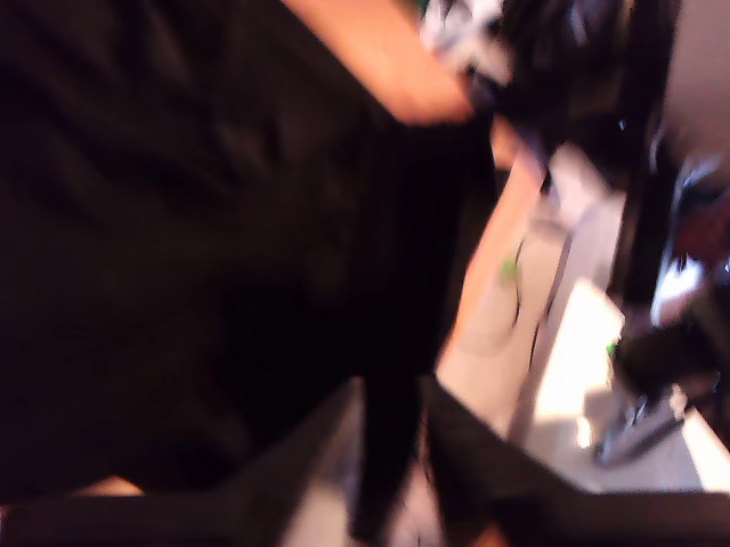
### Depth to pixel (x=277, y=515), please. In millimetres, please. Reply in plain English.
Along the camera's viewing axis, pixel (x=277, y=515) is 66 millimeters out.

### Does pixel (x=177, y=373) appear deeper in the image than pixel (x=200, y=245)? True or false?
false

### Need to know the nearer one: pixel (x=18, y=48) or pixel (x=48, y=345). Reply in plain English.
Of pixel (x=18, y=48) and pixel (x=48, y=345), the lower depth value goes to pixel (x=48, y=345).

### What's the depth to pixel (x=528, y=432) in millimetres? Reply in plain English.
The image puts pixel (x=528, y=432) at a depth of 381 millimeters.

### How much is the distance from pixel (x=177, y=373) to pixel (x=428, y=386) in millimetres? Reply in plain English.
The estimated distance from pixel (x=428, y=386) to pixel (x=177, y=373) is 137 millimeters.

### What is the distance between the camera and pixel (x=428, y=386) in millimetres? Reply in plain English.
From the viewpoint of this photo, pixel (x=428, y=386) is 124 millimeters away.

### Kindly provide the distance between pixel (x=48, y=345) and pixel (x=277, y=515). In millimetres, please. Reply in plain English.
Between pixel (x=48, y=345) and pixel (x=277, y=515), the distance is 173 millimeters.

